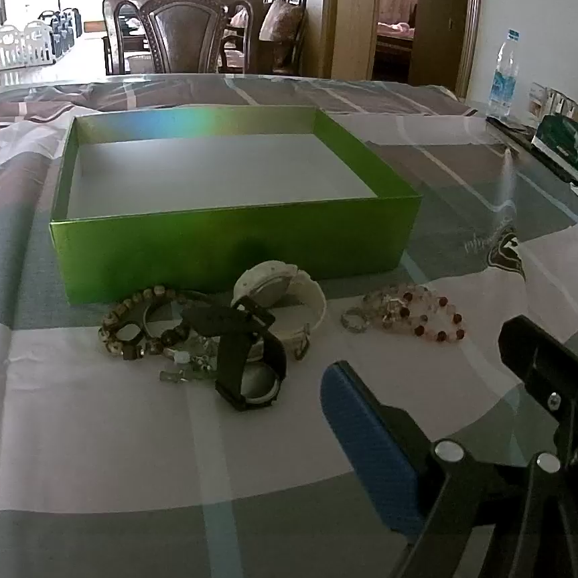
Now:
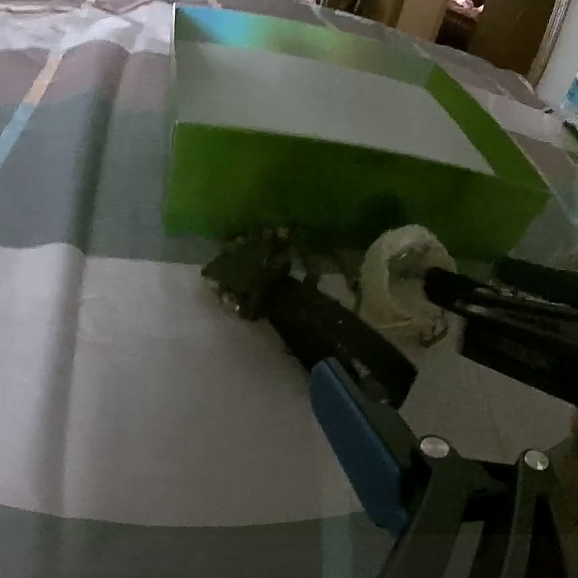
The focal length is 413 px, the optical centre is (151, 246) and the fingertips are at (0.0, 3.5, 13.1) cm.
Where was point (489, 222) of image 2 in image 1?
[370, 238]
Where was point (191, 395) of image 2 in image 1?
[89, 419]
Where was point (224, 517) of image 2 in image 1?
[118, 505]
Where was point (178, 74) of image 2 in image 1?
[63, 183]
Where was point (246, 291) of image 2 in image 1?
[129, 339]
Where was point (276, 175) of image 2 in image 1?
[155, 244]
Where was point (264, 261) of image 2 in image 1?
[144, 315]
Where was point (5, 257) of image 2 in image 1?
out of view
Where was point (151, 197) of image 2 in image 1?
[62, 279]
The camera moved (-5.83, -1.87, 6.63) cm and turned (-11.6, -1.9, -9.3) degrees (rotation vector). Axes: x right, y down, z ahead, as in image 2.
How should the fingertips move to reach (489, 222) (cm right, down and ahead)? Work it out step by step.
In image 1: (370, 238)
Lens distortion: too large to triangulate
Estimated depth ≈ 21.1 cm
Right of the camera ≈ 23.1 cm
Down from the camera ≈ -1.6 cm
Offset = (right, down, depth) − fingertips = (23.1, -1.6, 21.1) − (0.0, 3.5, 13.1) = (23.1, -5.1, 8.0) cm
Would closing now pinch that exact spot? no
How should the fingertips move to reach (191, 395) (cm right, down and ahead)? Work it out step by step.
In image 1: (89, 419)
Lens distortion: too large to triangulate
Estimated depth ≈ 17.4 cm
Right of the camera ≈ 1.8 cm
Down from the camera ≈ 6.6 cm
Offset = (right, down, depth) − fingertips = (1.8, 6.6, 17.4) − (0.0, 3.5, 13.1) = (1.8, 3.1, 4.3) cm
Would closing now pinch that exact spot? no
